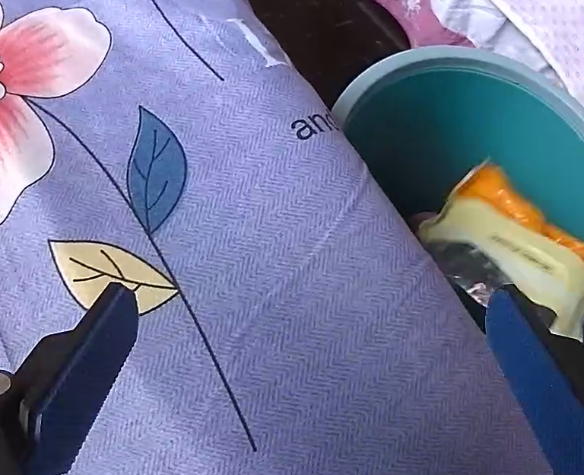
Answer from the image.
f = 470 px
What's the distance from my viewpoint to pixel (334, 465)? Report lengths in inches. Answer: 6.1 in
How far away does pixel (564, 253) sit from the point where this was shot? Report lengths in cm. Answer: 24.1 cm
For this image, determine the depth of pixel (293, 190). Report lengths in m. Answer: 0.190 m
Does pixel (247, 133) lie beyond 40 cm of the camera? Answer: No
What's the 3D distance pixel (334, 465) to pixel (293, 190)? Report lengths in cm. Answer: 10.9 cm
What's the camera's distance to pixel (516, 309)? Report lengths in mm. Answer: 97 mm
